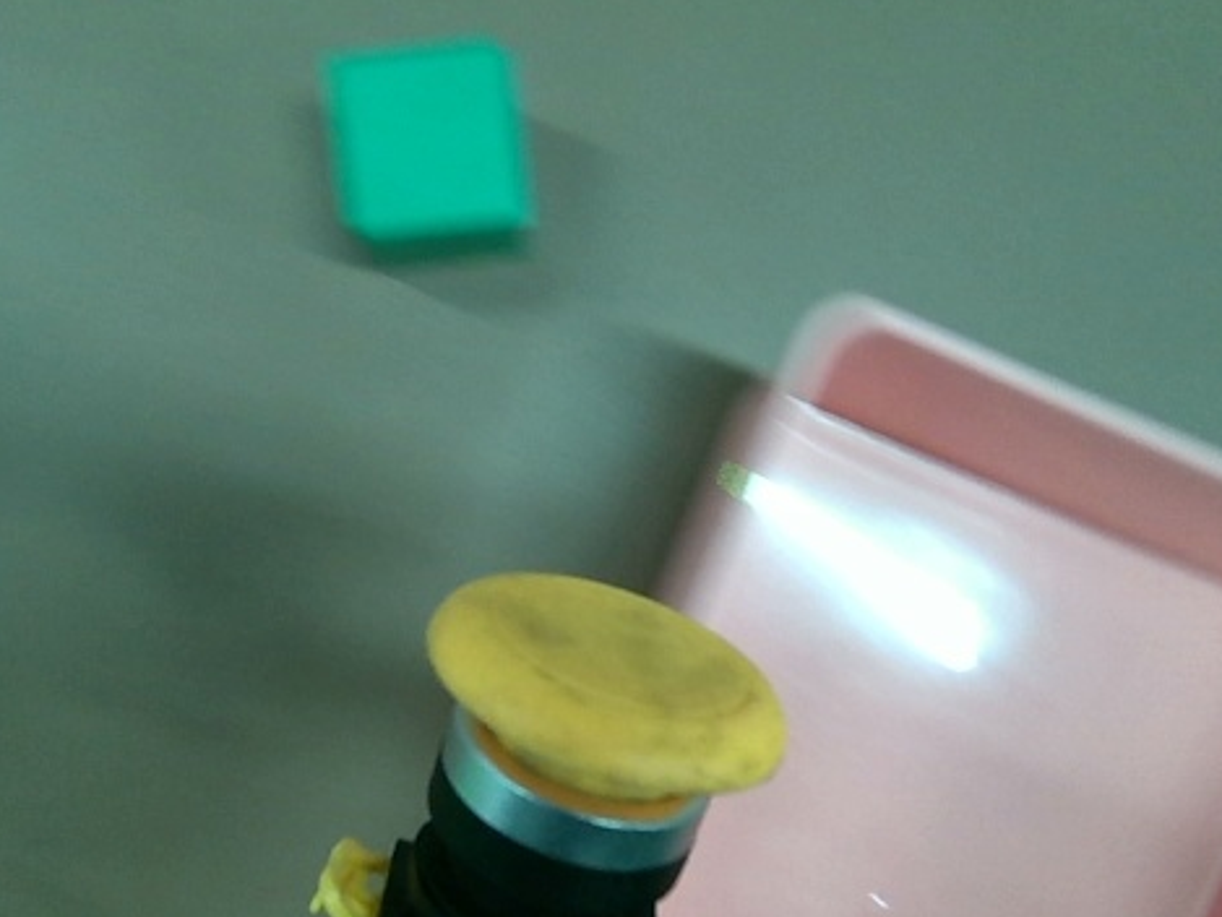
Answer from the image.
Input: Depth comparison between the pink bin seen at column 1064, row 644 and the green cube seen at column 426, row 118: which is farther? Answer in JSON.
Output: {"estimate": "pink bin"}
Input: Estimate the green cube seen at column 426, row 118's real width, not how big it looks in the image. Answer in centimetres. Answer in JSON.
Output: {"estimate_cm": 5.3}
